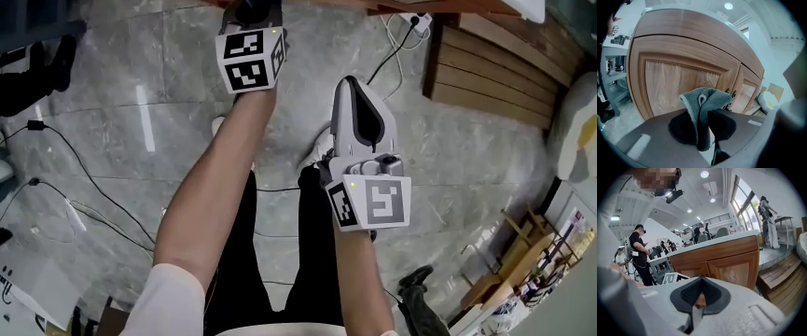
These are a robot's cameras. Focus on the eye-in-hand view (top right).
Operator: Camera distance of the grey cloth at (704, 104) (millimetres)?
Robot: 81 millimetres
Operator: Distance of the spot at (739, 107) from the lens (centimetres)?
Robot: 20.3 centimetres
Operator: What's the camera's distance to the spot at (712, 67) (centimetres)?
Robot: 9.7 centimetres
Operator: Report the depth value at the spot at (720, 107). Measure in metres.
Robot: 0.078 metres
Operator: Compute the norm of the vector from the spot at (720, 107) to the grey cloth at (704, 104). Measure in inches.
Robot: 1.1 inches
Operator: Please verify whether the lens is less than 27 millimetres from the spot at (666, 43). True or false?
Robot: false
